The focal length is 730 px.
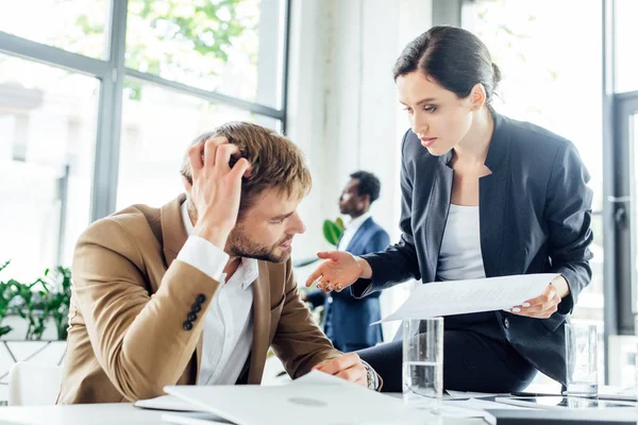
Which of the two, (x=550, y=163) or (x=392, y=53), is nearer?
(x=550, y=163)

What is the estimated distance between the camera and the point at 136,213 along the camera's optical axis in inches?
52.4

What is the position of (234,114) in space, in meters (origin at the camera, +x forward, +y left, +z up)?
(5.46, 0.63, 0.73)

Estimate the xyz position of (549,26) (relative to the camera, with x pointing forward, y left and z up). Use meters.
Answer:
(4.90, -1.54, 1.24)

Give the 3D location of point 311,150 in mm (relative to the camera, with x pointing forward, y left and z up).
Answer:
(5715, 62, 484)

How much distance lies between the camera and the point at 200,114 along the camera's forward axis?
523 cm

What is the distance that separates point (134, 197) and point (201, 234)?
12.1ft

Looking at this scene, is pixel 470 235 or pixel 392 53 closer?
pixel 470 235

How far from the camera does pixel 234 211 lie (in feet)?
3.97

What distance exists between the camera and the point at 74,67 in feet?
14.3

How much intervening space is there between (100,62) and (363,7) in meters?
2.15

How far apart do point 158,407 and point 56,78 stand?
3806 mm

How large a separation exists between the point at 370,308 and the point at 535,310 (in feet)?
9.52

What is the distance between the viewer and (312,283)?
154 centimetres

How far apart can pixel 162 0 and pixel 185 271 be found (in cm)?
422

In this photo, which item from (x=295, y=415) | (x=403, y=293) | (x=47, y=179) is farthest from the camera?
(x=403, y=293)

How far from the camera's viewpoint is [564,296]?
1.53 m

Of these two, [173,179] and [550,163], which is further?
[173,179]

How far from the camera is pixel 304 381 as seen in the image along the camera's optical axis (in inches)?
41.6

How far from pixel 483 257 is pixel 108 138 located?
3356 mm

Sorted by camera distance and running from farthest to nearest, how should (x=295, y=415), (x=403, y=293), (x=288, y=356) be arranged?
(x=403, y=293) → (x=288, y=356) → (x=295, y=415)

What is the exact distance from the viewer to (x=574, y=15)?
4773 mm

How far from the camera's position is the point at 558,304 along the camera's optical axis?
1546mm
